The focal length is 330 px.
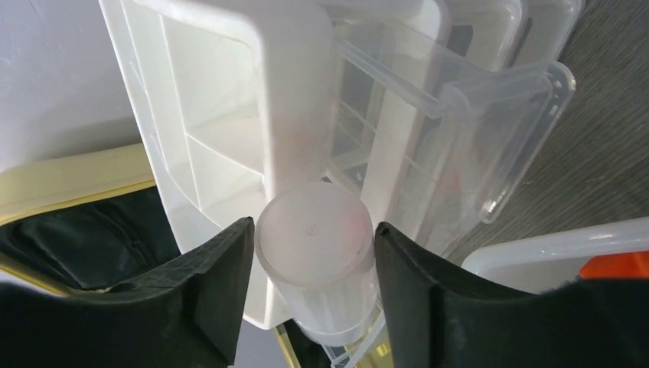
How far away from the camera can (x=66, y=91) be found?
17.47 inches

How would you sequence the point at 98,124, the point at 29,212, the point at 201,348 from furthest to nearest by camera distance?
the point at 98,124
the point at 29,212
the point at 201,348

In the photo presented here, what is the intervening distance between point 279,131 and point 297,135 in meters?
0.010

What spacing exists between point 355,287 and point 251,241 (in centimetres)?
4.8

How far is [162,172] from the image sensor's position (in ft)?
0.989

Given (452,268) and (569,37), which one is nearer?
(452,268)

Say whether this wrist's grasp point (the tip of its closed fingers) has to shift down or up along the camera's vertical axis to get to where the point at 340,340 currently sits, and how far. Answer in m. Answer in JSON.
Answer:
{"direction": "down", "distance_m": 0.067}

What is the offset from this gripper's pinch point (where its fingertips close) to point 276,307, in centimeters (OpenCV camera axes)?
(-3.0, 7.1, 9.9)

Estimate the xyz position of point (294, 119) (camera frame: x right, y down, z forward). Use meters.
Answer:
(-0.011, -0.030, 0.145)

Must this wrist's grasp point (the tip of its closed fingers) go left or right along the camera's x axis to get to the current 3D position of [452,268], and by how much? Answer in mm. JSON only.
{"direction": "right", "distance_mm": 39}

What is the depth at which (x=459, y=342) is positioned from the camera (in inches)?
2.39

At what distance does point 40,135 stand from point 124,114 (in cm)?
11.5

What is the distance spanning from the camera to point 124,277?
71.8cm

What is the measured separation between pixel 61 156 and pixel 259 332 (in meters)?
0.726

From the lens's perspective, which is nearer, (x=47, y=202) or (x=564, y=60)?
(x=564, y=60)

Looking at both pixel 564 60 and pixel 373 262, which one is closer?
pixel 373 262

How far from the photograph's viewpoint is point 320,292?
0.131 metres

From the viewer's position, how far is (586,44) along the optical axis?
8.55 inches

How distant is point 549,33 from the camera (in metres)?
0.233

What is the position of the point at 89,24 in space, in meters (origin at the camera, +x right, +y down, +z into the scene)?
(-0.279, -0.197, 0.395)

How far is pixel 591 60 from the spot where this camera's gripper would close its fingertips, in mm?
220

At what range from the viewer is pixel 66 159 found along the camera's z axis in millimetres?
477

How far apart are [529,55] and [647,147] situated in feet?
0.322

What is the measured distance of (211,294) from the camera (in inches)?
3.52

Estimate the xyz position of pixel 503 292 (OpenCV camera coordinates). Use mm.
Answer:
(39, 22, 70)

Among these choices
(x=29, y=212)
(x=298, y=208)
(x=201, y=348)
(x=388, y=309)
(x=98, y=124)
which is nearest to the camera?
(x=201, y=348)

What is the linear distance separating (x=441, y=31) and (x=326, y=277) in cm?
12.6
